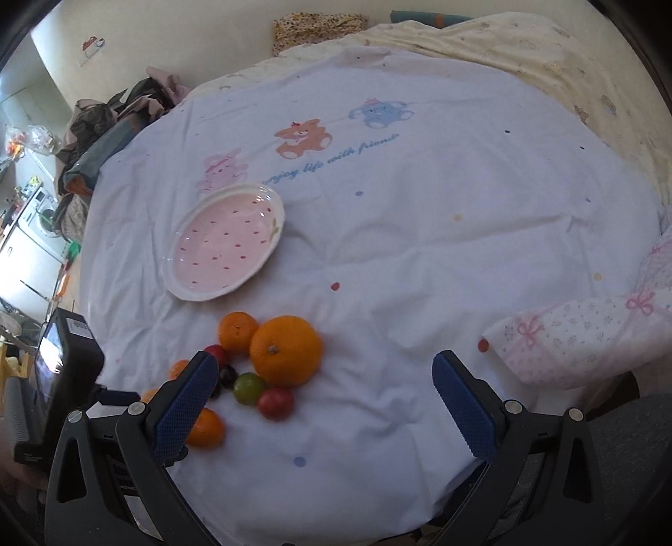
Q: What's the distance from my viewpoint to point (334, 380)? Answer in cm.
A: 20.8
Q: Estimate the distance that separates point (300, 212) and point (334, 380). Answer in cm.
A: 21.9
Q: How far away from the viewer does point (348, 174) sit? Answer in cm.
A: 35.0
